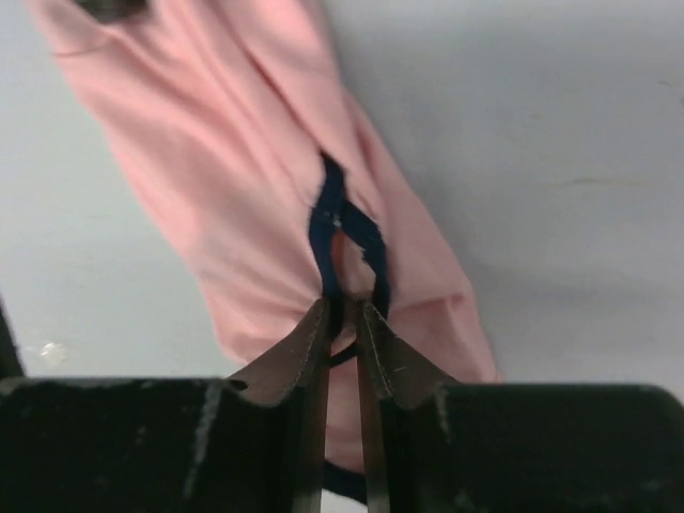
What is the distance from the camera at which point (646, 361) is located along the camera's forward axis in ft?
0.541

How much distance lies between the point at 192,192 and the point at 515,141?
10.6 cm

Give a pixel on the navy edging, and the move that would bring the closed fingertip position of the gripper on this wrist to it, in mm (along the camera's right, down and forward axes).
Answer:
(323, 233), offset (-6, -23, -15)

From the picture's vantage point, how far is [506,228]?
0.147 m

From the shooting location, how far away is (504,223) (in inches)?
5.78

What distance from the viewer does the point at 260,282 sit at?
0.476ft

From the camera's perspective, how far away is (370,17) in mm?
125

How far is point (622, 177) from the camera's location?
13.9cm

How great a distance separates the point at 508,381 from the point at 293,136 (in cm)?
13.0

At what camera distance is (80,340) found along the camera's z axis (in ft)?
0.580

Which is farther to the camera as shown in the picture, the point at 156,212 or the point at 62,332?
the point at 62,332

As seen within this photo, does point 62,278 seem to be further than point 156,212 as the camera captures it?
Yes

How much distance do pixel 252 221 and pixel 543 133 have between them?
99 mm

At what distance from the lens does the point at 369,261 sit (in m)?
0.139

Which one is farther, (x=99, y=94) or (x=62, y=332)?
(x=62, y=332)

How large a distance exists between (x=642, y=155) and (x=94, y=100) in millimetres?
176

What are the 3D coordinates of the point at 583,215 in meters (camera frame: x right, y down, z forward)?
(0.083, -0.013, 0.144)

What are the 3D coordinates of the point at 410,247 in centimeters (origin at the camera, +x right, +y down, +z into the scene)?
(2.2, -0.2, 14.1)
